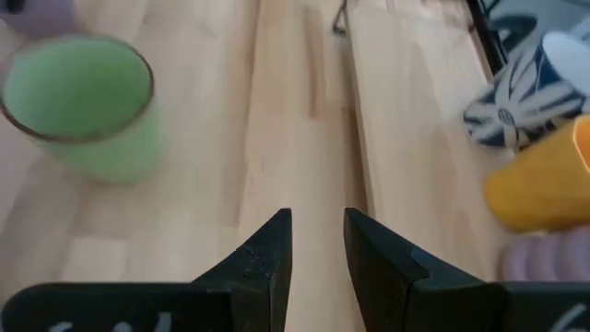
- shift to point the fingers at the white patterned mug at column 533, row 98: right by 21 cm and up by 2 cm
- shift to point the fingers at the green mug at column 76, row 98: left by 18 cm and up by 2 cm
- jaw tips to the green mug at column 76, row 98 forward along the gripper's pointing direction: 14 cm
